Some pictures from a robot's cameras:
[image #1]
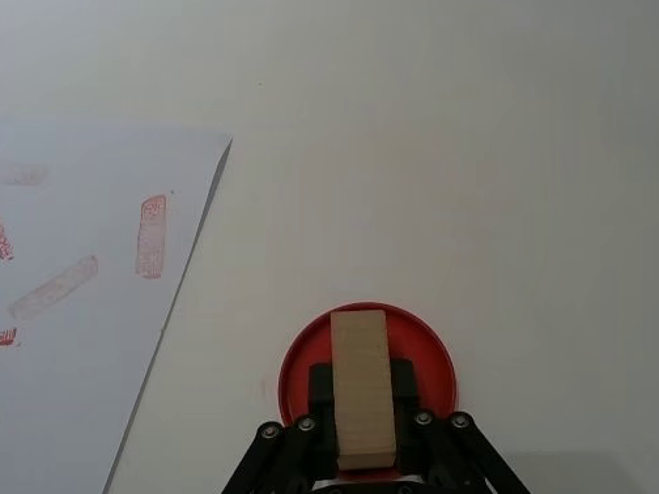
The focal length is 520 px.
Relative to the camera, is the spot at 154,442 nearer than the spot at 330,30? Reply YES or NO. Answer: YES
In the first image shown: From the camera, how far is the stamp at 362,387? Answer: 155 millimeters
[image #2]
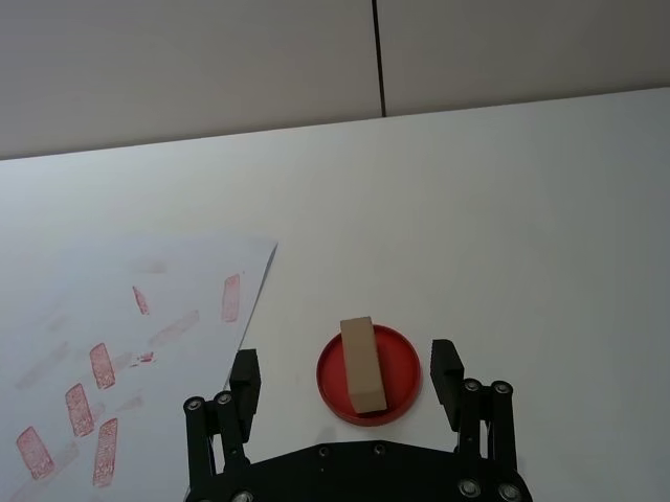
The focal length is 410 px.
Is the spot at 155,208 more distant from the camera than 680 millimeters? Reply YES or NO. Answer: NO
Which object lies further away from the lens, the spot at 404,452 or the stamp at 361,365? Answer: the stamp at 361,365
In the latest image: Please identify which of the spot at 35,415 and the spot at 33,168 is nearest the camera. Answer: the spot at 35,415
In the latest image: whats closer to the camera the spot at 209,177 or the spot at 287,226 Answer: the spot at 287,226
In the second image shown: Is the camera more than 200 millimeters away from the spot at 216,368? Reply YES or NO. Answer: YES
